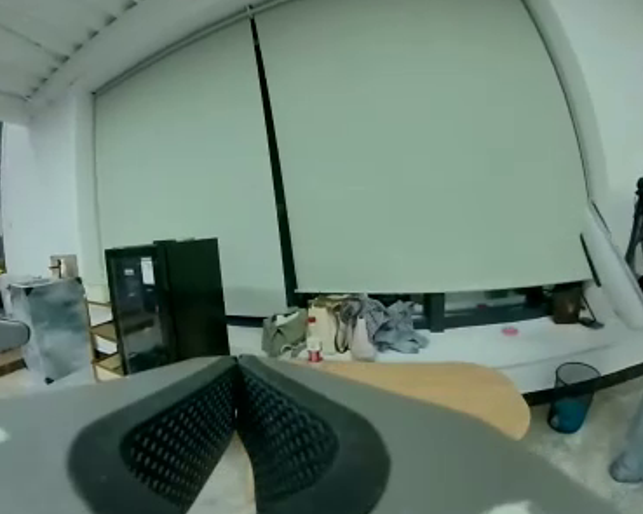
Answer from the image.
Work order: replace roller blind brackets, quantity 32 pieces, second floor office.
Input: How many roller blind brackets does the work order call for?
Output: The work order calls for 32 pieces.
Input: Need the farther of point <340, 60> and point <129, 136> from the camera.
Output: point <129, 136>
Input: Can you tell how far the table seen at <462, 391> is from the camera in m? Roughly is fine. Number only.
Output: 0.9
Input: Depth reading at point <222, 2> in m? Roughly is fine. Number only.
Output: 1.2
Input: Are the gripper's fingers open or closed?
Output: The gripper looks closed, with its two fingertips meeting in the middle.
Input: Let me know the depth of point <370, 61>. Report lengths in m. Roughly is fine. Number only.
Output: 1.3
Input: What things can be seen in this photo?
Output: In view are a gripper, large pale window blinds, a black glass-fronted cabinet, a wooden tabletop, a bottle, some bags and cloth, and a bin.
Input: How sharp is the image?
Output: The image is rather soft and blurry, with little fine detail.
